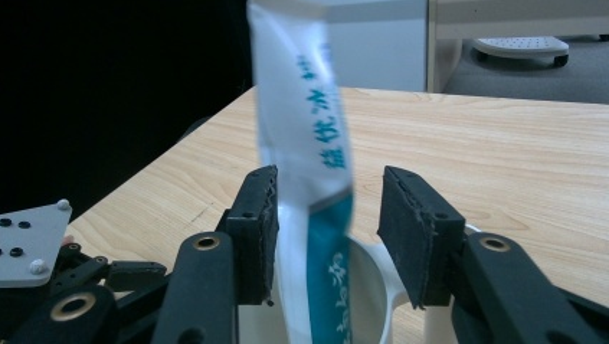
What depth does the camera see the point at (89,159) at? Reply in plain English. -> 1.24 m from the camera.
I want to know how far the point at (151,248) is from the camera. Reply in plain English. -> Roughly 0.30 m.
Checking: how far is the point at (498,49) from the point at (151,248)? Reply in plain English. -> The distance is about 1.81 m.
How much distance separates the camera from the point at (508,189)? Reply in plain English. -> Roughly 0.26 m.
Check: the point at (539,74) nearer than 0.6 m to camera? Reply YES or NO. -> NO.
